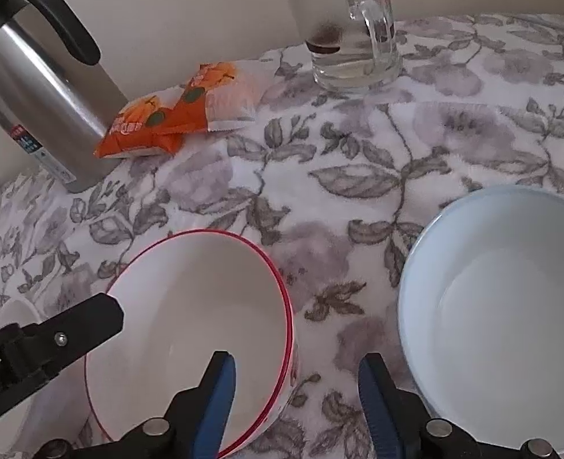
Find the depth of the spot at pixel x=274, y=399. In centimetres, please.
11.5 centimeters.

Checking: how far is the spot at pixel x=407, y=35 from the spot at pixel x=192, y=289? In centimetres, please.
32.6 centimeters.

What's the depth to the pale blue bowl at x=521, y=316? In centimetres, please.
13.2 centimeters.

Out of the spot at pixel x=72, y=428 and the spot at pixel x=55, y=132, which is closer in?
The spot at pixel x=72, y=428.

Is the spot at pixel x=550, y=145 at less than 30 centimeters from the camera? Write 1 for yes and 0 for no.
1

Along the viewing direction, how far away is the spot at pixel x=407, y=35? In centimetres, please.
31.7 centimeters.

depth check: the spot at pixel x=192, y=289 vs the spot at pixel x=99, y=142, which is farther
The spot at pixel x=99, y=142.

